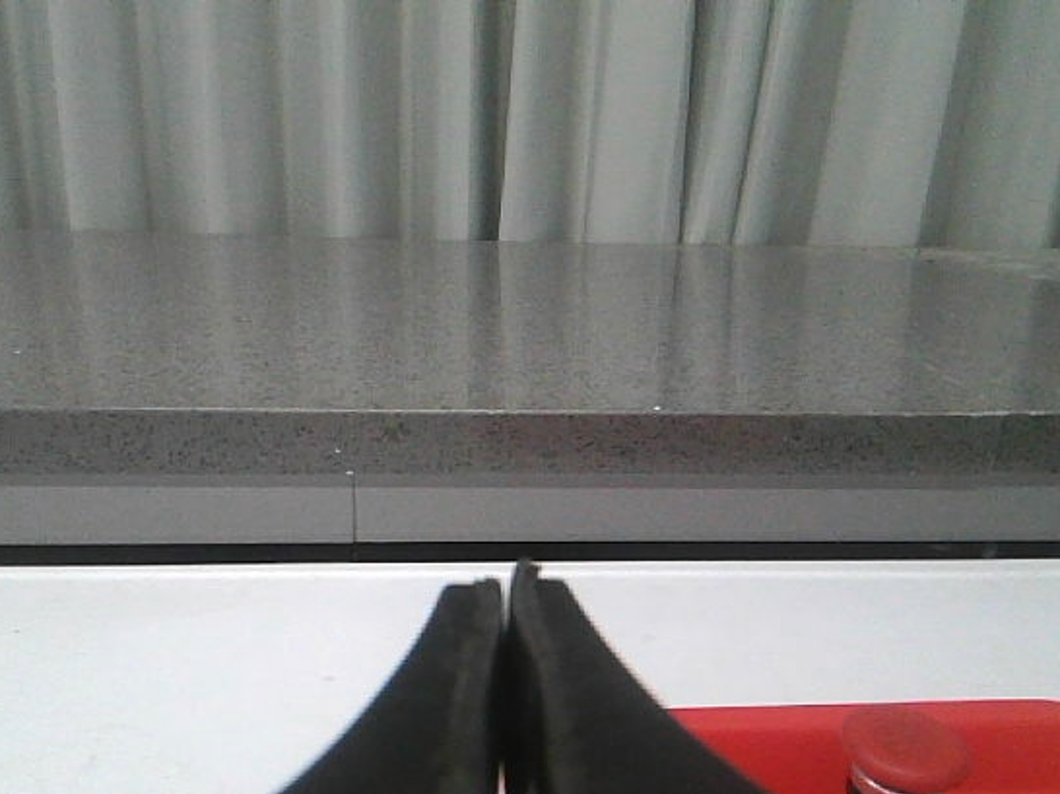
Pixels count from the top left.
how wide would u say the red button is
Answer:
~1.4 inches.
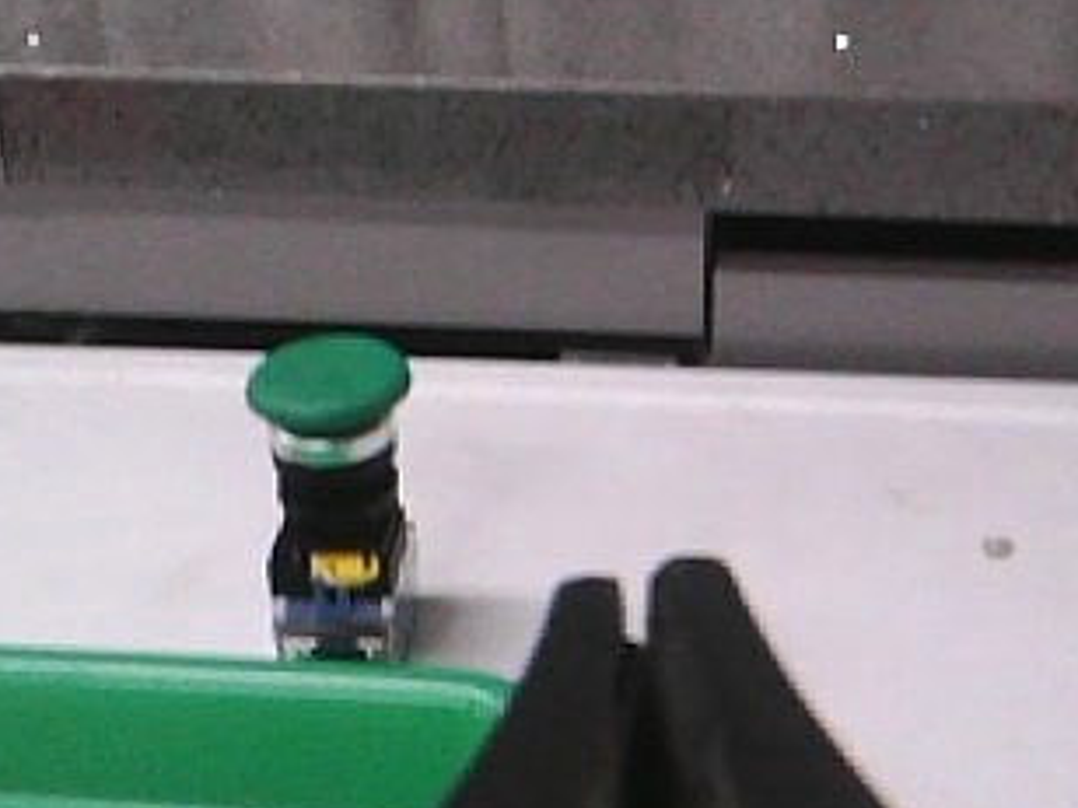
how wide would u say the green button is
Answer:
~1.4 inches.
